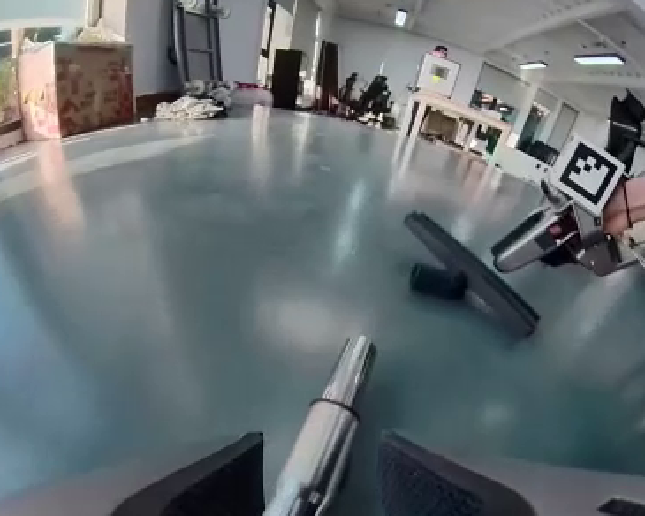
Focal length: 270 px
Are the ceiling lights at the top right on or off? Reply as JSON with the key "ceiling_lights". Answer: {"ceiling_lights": "on"}
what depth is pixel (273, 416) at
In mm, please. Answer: 194 mm
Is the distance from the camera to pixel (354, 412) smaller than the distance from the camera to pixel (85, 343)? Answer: yes
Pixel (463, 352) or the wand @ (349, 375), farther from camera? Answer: pixel (463, 352)
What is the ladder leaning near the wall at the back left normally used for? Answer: Climbing to reach high places
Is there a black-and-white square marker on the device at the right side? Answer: Yes, there is.
